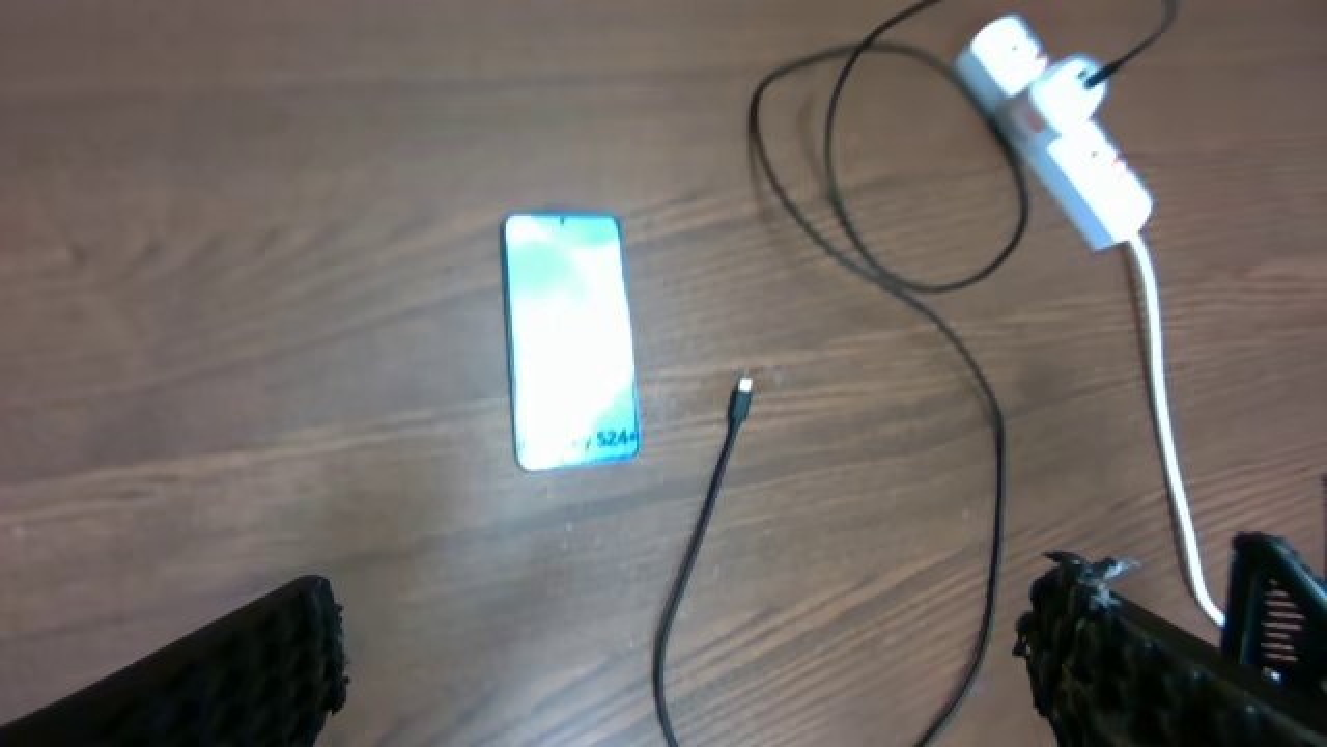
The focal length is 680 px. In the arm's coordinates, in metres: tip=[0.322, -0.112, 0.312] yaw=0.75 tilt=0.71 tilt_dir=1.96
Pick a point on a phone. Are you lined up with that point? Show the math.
Phone: pixel (565, 270)
Going straight down, the gripper lands at: (500, 532)
Offset right in the image ~ 0.028 m
Offset up in the image ~ 0.161 m
Image right, in the arm's axes = (cos(yaw), sin(yaw)) = (cos(0.75), sin(0.75)) = (0.732, 0.682)
Image up, in the arm's axes = (-sin(yaw), cos(yaw)) = (-0.682, 0.732)
Move = offset right * image right + offset up * image up = 0.028 * (0.732, 0.682) + 0.161 * (-0.682, 0.732) = (-0.089, 0.137) m
Goal = tip + move = (0.322, -0.112) + (-0.089, 0.137) = (0.233, 0.025) m
Length of the move = sqrt((-0.089)**2 + 0.137**2) = 0.163 m
Lined up (within 0.02 m)? 0.163 >= 0.02, so no
